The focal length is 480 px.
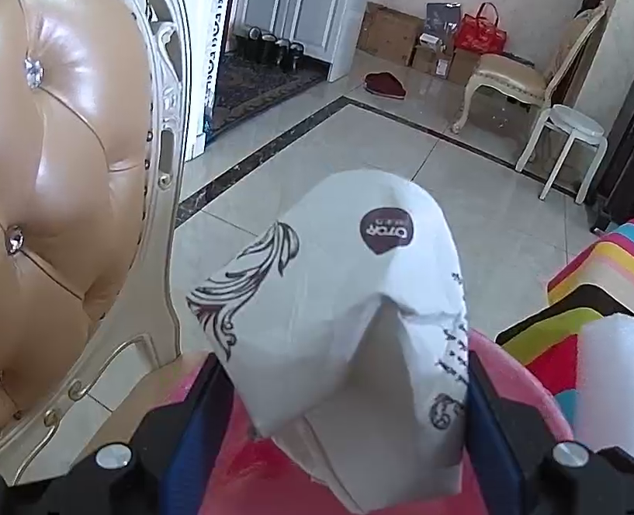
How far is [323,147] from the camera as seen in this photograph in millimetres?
2247

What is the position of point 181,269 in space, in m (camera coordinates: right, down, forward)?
(-0.421, 0.037, 1.446)

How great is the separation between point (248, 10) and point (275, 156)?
1523 millimetres

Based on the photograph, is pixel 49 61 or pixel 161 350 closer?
pixel 49 61

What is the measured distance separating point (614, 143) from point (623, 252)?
86.66 inches

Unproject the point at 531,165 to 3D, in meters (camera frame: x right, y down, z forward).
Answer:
(1.253, -0.536, 2.577)

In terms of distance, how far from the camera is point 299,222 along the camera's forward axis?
0.12 m

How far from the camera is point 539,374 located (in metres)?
0.41

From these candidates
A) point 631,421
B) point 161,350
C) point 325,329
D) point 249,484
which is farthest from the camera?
point 161,350

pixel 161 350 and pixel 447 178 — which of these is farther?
pixel 447 178

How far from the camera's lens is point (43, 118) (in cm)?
31.0

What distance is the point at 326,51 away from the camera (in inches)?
115.09

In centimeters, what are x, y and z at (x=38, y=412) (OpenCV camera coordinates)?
(-29.5, 16.3, 42.5)

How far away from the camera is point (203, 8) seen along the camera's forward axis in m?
1.51

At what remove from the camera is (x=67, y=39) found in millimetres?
322

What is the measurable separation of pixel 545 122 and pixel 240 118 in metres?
1.61

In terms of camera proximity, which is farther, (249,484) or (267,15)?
(267,15)

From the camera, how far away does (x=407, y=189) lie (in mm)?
115

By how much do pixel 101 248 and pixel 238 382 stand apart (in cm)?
35.9

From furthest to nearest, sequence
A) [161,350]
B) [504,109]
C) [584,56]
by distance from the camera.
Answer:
1. [504,109]
2. [584,56]
3. [161,350]

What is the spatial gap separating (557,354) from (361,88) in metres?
2.91

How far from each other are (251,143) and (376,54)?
2145mm

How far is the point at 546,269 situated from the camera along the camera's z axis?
1.84 meters
